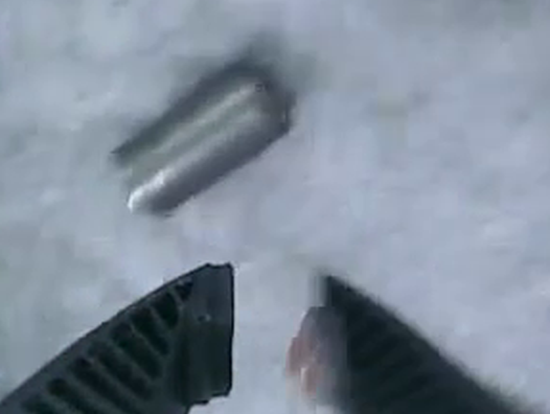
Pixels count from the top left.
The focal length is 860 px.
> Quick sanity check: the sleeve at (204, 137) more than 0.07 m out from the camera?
Yes
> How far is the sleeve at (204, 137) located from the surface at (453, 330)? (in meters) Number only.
0.079
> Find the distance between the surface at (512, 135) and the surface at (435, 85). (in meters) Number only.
0.020
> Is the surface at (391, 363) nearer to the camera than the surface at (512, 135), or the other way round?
surface at (391, 363)
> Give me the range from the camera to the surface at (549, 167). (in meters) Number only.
0.185
